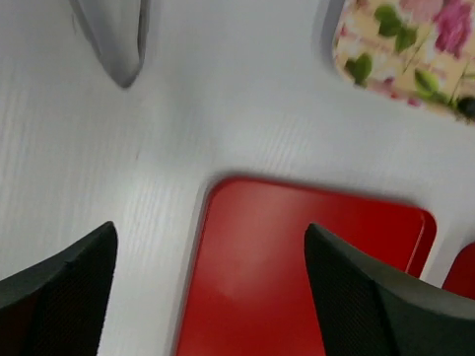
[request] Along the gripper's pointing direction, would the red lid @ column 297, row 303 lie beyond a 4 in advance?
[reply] No.
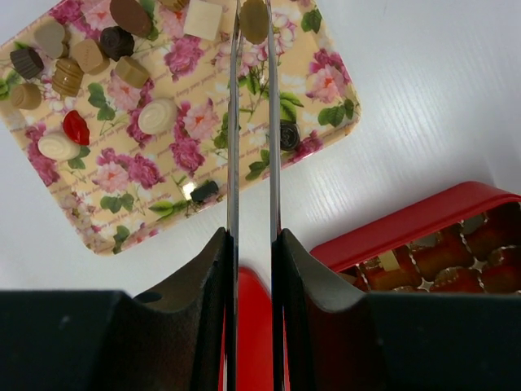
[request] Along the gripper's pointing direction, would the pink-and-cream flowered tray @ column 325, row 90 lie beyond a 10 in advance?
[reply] No.
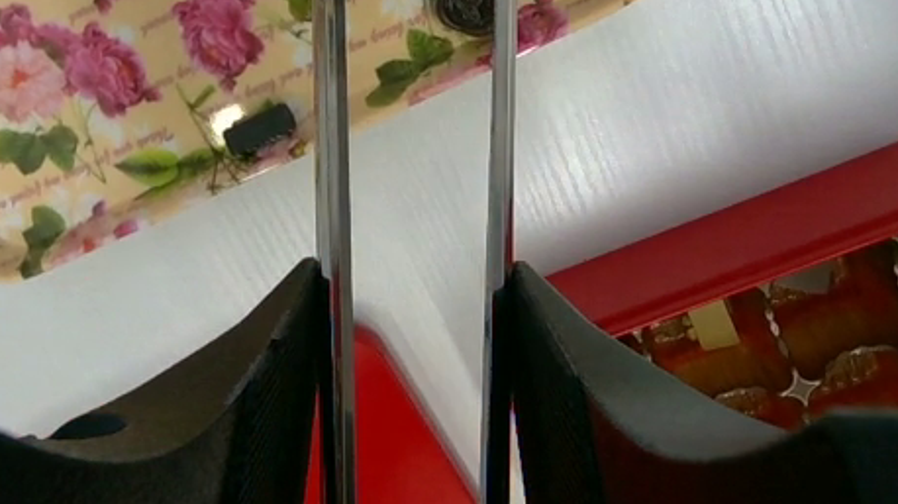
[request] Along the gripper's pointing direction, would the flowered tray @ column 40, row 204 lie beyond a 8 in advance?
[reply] No.
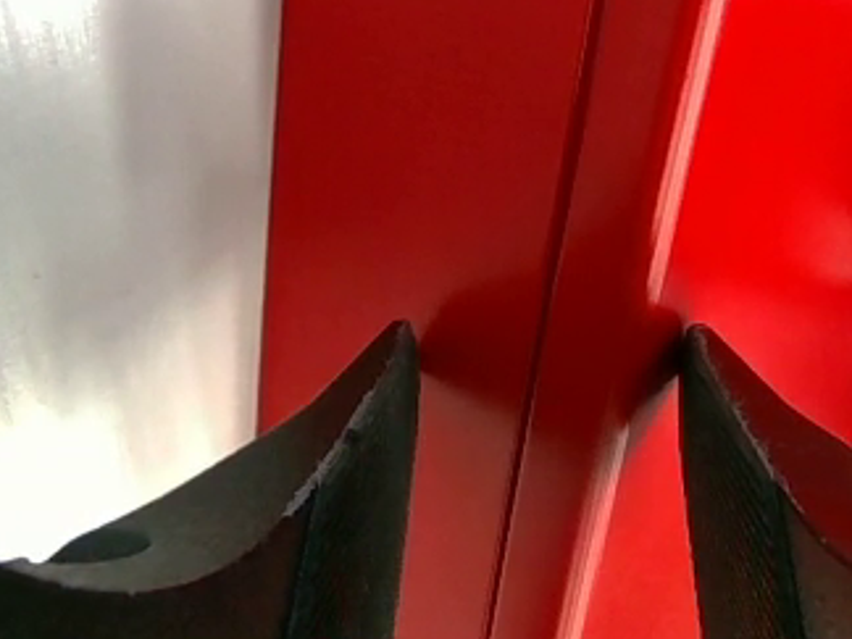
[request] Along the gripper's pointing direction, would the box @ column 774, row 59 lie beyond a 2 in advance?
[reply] No.
